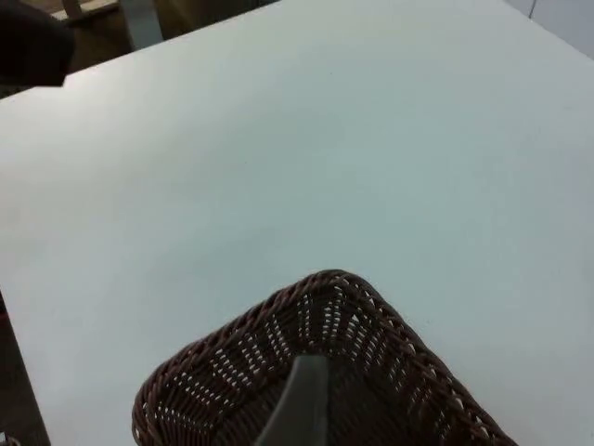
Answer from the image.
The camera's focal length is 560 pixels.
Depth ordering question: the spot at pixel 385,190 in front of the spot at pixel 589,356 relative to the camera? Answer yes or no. no
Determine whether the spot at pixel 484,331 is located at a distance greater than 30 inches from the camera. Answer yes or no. no
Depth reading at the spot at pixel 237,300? Depth: 19.3 inches.
